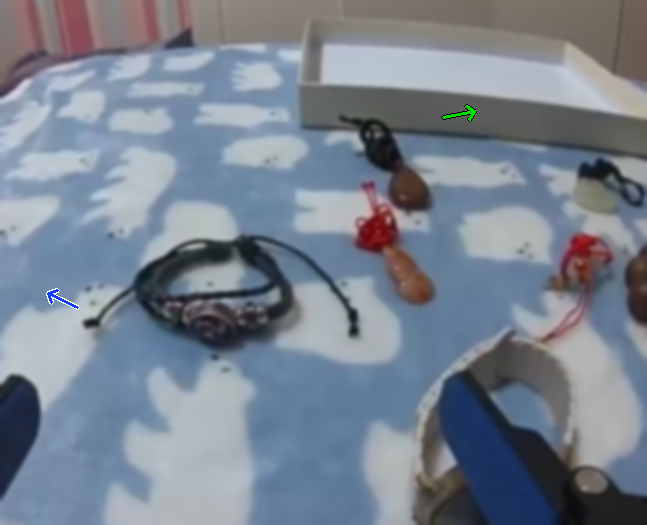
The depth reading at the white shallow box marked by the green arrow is 342 millimetres.
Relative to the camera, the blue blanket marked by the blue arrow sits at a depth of 210 millimetres.
